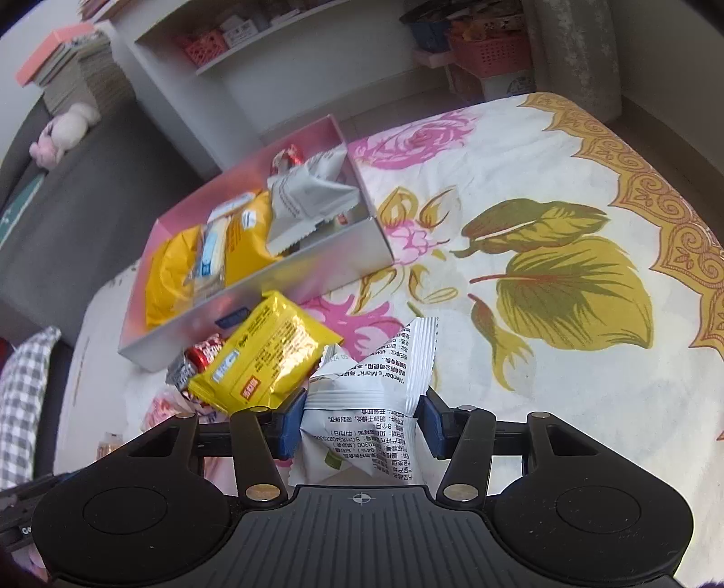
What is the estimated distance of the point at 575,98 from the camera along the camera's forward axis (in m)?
0.516

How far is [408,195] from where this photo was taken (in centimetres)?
26.8

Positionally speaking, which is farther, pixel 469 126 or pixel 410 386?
pixel 469 126

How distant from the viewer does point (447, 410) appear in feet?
0.344

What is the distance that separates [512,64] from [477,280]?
0.776m

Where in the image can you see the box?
[290, 281]

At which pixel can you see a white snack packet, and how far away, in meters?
(376, 407), 0.117 meters

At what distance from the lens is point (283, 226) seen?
0.228 m

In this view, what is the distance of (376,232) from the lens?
0.207 metres

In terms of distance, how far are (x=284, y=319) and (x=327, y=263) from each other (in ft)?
0.150

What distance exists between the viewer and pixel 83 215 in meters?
0.528

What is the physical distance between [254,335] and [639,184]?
0.311 m

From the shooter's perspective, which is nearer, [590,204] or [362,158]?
[590,204]

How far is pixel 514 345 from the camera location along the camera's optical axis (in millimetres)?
174

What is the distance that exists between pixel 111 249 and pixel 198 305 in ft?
2.003

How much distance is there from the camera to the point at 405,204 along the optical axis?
0.264m

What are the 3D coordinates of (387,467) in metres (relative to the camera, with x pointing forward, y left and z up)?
(0.112, -0.009, -0.055)

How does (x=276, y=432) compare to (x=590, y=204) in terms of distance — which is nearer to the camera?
(x=276, y=432)

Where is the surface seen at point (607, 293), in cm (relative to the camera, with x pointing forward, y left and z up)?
(16.5, -14.7, 1.2)
